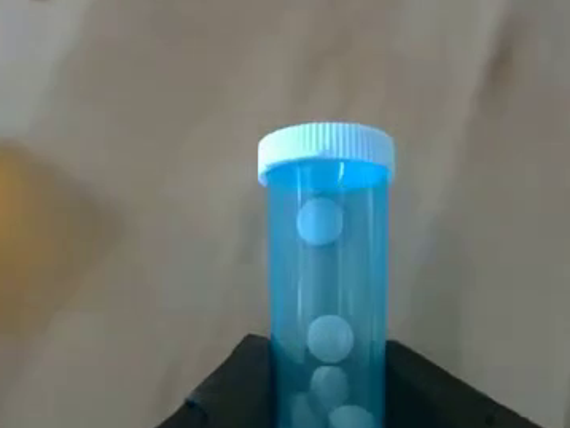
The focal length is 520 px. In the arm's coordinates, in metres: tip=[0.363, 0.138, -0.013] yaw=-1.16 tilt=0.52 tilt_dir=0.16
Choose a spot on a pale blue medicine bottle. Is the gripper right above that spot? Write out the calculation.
Pale blue medicine bottle: pixel (325, 287)
Going straight down, the gripper lands at: (334, 364)
Offset right in the image ≈ -0.007 m
Offset up in the image ≈ 0.014 m
Image right, in the arm's axes = (cos(yaw), sin(yaw)) = (cos(-1.16), sin(-1.16)) = (0.399, -0.917)
Image up, in the arm's axes = (-sin(yaw), cos(yaw)) = (0.917, 0.399)
Move = offset right * image right + offset up * image up = -0.007 * (0.399, -0.917) + 0.014 * (0.917, 0.399) = (0.010, 0.012) m
Goal = tip + move = (0.363, 0.138) + (0.010, 0.012) = (0.373, 0.150) m
Distance to move = sqrt(0.010^2 + 0.012^2) = 0.016 m
Lined up (within 0.02 m)? 0.016 < 0.02, so yes
